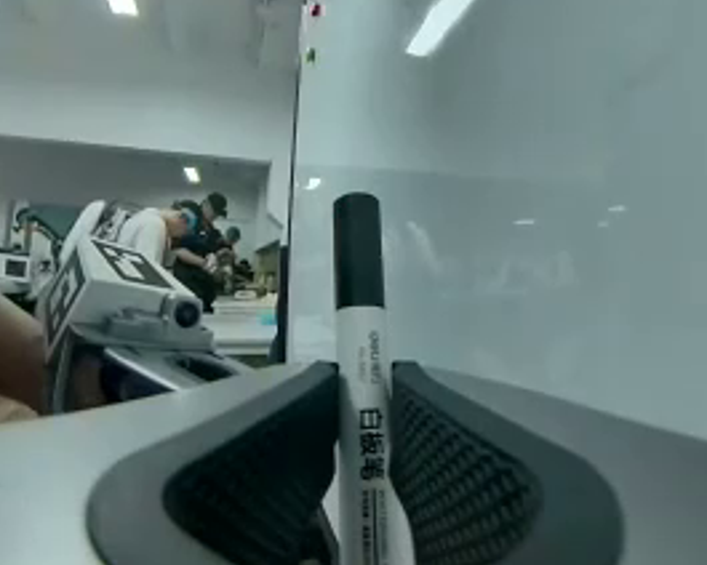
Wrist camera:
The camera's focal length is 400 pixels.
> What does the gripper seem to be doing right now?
It is holding a whiteboard marker upright between its jaws in front of a glossy white panel.
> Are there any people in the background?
Yes, on the left side
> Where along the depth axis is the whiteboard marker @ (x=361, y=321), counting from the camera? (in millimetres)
123 mm.
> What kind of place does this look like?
An indoor workshop or lab
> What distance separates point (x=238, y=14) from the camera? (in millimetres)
2642 mm or so.
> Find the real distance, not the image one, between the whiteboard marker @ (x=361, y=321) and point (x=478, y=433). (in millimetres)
About 50 mm, straight-line.
